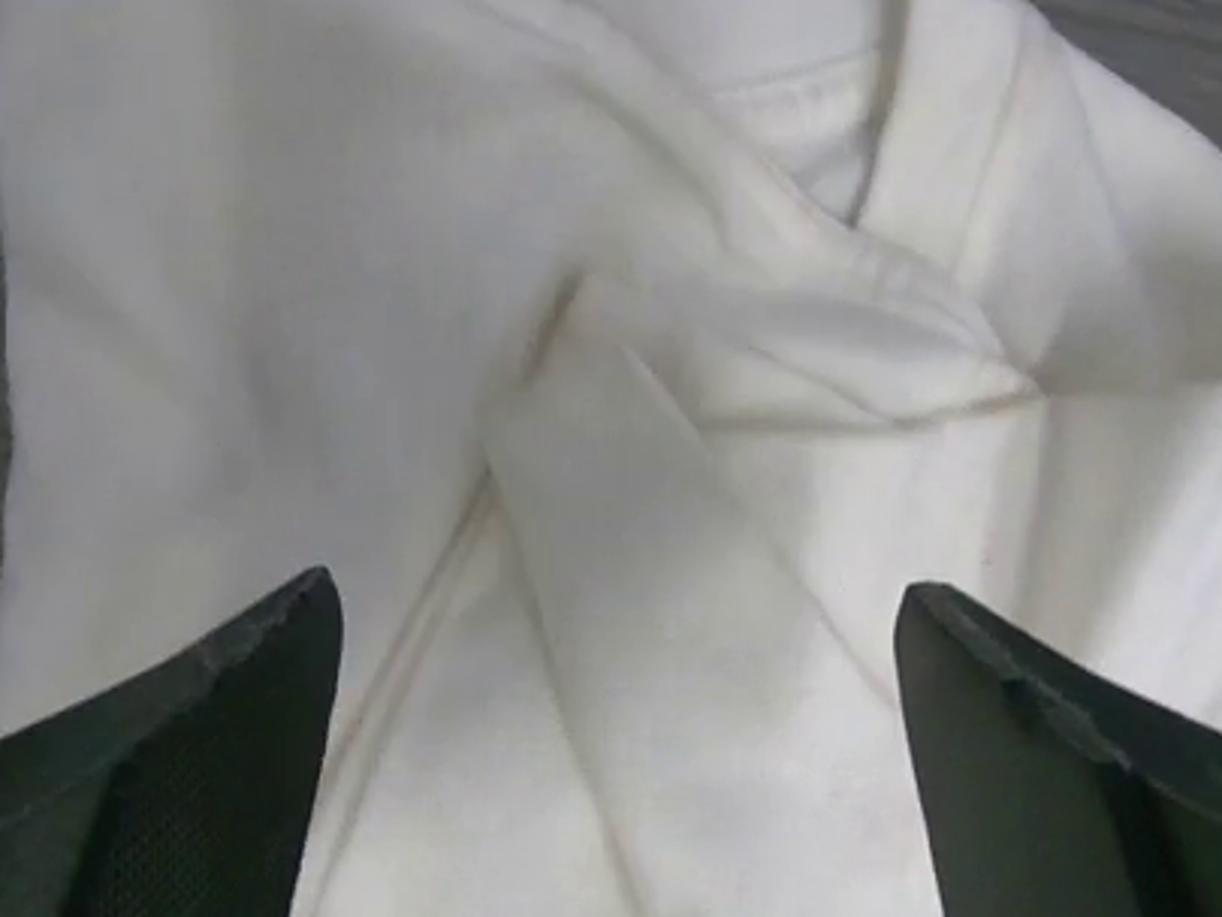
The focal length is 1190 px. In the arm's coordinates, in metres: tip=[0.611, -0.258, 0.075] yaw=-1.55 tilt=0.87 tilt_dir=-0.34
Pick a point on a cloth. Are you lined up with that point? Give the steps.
Cloth: pixel (656, 318)
Going straight down, the gripper lands at: (530, 548)
Offset right in the picture ≈ 0.022 m
Offset up in the picture ≈ 0.036 m
Picture right, in the arm's axes = (cos(yaw), sin(yaw)) = (cos(-1.55), sin(-1.55)) = (0.021, -1.000)
Picture up, in the arm's axes = (-sin(yaw), cos(yaw)) = (1.000, 0.021)
Move = offset right × picture right + offset up × picture up = 0.022 × (0.021, -1.000) + 0.036 × (1.000, 0.021) = (0.036, -0.021) m
New position = tip + move = (0.611, -0.258) + (0.036, -0.021) = (0.647, -0.279) m
Distance to move = √(0.036² + (-0.021)²) = 0.042 m
Lined up (within 0.02 m)? 0.042 ≥ 0.02, so no
